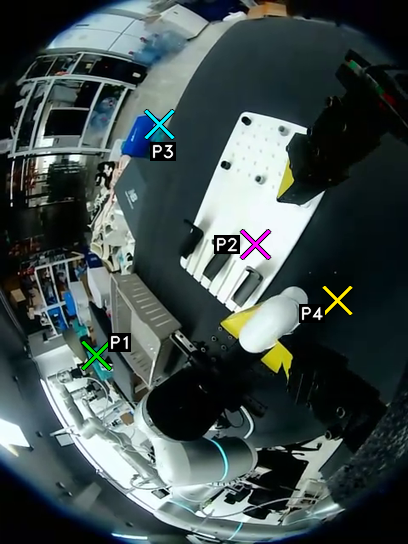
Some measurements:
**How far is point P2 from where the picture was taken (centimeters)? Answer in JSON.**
{"value_cm": 24.3}

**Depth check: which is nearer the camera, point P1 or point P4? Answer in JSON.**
{"value": "point P4"}

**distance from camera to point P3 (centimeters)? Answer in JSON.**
{"value_cm": 90.5}

